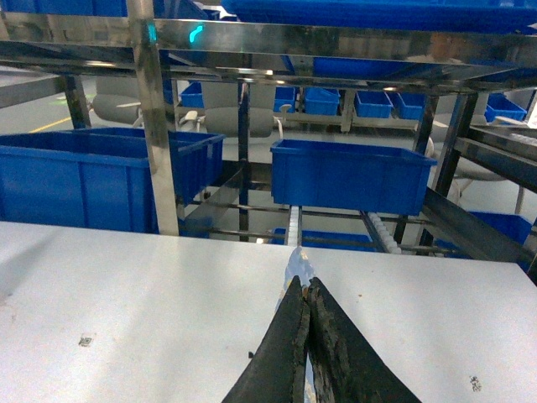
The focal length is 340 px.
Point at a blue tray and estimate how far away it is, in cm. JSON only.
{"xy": [315, 174], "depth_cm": 96.8}
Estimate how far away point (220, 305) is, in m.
0.476
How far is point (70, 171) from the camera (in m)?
0.661
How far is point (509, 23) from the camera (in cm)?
43.2
